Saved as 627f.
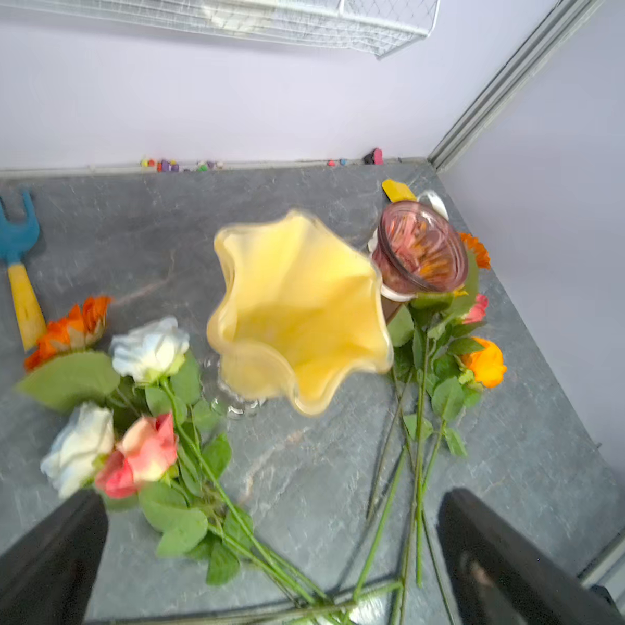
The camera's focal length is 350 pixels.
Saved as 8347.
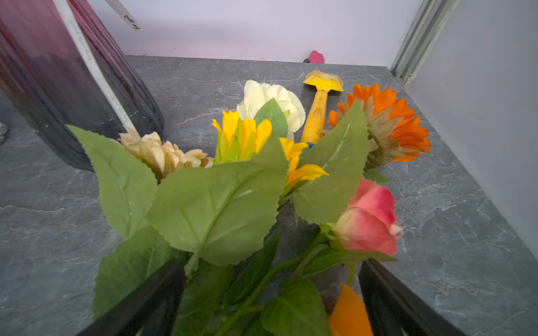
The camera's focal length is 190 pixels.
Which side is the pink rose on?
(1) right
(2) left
(1) right
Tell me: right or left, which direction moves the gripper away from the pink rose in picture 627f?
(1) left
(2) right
(2) right
